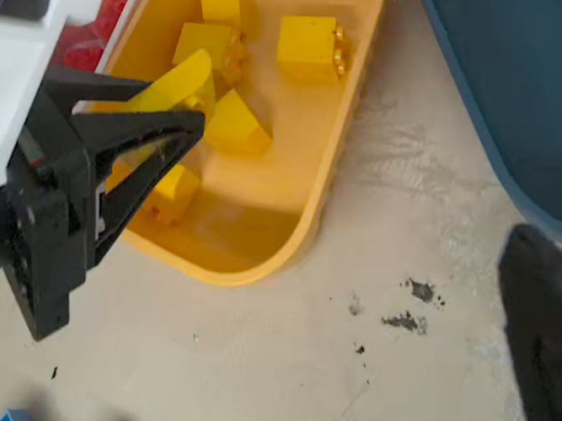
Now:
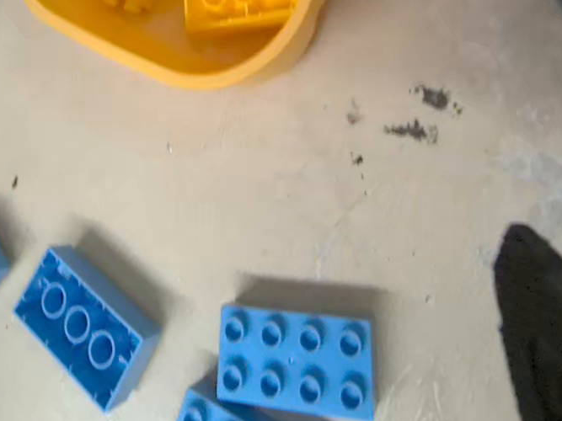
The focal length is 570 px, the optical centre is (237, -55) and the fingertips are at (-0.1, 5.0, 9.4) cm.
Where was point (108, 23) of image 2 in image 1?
[147, 222]
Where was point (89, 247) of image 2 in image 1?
out of view
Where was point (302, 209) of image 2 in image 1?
[313, 398]
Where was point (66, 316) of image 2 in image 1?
out of view
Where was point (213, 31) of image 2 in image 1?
[238, 232]
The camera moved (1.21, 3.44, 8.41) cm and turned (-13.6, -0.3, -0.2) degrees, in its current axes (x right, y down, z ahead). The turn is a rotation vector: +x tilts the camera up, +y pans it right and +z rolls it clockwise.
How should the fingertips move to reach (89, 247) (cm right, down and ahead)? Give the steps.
In image 1: out of view, so can't triangulate
Depth ≈ 29.3 cm
Right of the camera ≈ -7.6 cm
Down from the camera ≈ 14.5 cm
From the fingertips = (right, down, depth) - fingertips = (-7.6, 14.5, 29.3) - (-0.1, 5.0, 9.4) = (-7.5, 9.5, 19.9) cm
Would closing now pinch that exact spot? no
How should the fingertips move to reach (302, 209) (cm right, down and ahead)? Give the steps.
In image 1: (313, 398)
Lens distortion: small
Corrected for the turn = (313, 398) rotated by (13.6, 0.3, 0.2) degrees = (304, 210)
Disparity in x = 304 - 302 = 2 px, too small to triangulate
Depth ≈ 26.8 cm
Right of the camera ≈ 3.1 cm
Down from the camera ≈ 11.6 cm
From the fingertips = (right, down, depth) - fingertips = (3.1, 11.6, 26.8) - (-0.1, 5.0, 9.4) = (3.2, 6.6, 17.4) cm
Would closing now pinch that exact spot? no
